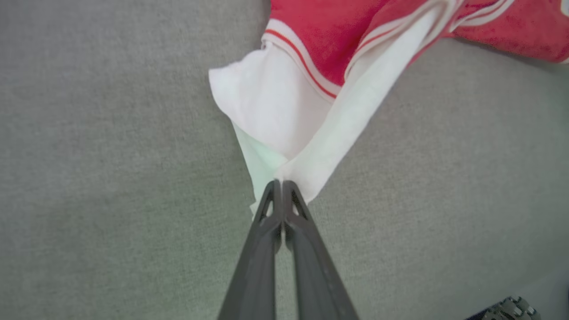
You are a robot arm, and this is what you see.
Query: Give me the range from the camera to the point at column 90, row 221. (in cm)
Result: approximately 13.0 cm
Query: I'm wondering how far the point at column 162, row 230 is from the point at column 149, row 30. (in cm)
Result: approximately 13.9 cm
Query: Let me check the distance from the point at column 173, row 280 to the point at column 90, row 221. (in cm)
Result: approximately 6.3 cm
Query: How far does the point at column 162, row 230 lie from the point of view of this shot? (in cm)
Result: approximately 13.7 cm
